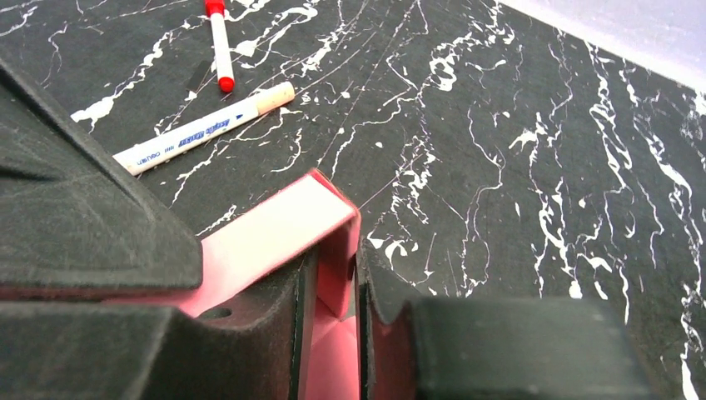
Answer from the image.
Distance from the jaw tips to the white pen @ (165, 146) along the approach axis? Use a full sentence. The approach-axis offset between the TCP and the white pen @ (165, 146) is 2.5 inches.
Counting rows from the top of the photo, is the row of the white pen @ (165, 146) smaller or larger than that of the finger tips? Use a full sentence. The row number is smaller for the white pen @ (165, 146).
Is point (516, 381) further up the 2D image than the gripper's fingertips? No.
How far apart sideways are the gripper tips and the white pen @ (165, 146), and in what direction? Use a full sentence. To be in line with the white pen @ (165, 146), the fingertips should slide 3.6 inches to the left.
